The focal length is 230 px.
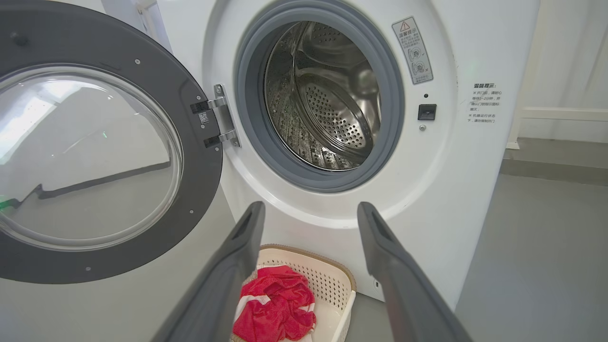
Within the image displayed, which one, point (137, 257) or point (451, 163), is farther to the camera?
point (137, 257)

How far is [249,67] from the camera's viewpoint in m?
0.43

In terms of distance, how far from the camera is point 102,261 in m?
0.41

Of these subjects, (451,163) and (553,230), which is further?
(553,230)

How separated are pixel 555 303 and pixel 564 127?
767 millimetres

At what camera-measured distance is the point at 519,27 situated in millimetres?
221

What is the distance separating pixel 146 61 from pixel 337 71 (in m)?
0.45

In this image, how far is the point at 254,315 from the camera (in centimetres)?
46.2

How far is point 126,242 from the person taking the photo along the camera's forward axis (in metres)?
0.42

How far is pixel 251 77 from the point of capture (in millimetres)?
444

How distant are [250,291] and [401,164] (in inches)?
16.34

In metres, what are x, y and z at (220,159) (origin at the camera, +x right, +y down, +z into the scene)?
(-0.180, -0.019, 0.512)

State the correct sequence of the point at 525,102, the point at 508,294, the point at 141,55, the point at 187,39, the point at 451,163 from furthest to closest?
1. the point at 525,102
2. the point at 508,294
3. the point at 187,39
4. the point at 141,55
5. the point at 451,163

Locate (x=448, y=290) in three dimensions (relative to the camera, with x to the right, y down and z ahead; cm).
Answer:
(25.9, 21.8, 40.6)

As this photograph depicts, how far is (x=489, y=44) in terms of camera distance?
239 millimetres

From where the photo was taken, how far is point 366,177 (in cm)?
40.8

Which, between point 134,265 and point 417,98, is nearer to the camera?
point 417,98

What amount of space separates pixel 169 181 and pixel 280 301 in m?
0.34

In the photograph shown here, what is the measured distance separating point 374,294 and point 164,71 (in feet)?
1.98

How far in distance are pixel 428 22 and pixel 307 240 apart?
0.46m

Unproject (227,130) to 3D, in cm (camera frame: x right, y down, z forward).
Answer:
(-16.1, -8.1, 50.3)

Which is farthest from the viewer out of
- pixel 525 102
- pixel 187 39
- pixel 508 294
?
pixel 525 102

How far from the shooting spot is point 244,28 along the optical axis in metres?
0.39
